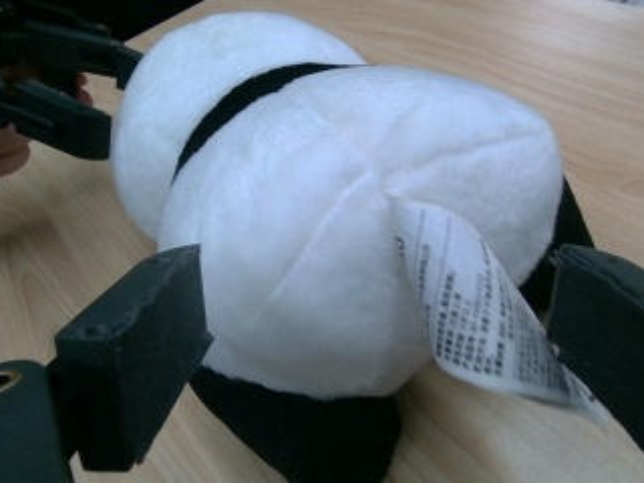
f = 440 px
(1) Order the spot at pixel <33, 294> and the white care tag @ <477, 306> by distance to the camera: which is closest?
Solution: the white care tag @ <477, 306>
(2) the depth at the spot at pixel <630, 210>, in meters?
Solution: 0.223 m
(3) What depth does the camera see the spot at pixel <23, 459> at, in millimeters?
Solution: 48 mm
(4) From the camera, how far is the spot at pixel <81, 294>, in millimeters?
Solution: 271 mm
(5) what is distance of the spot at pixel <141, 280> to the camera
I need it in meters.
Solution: 0.078 m
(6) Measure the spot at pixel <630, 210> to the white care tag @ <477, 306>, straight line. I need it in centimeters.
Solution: 18.2 cm
